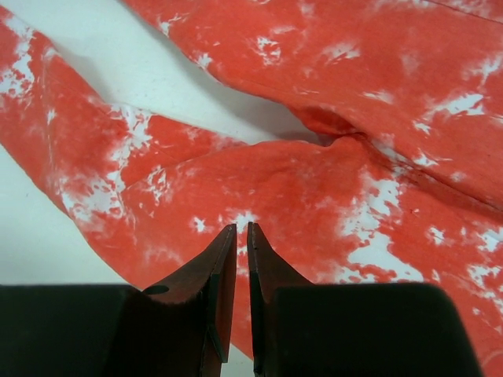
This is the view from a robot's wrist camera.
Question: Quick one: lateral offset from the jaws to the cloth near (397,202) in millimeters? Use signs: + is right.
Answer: +119

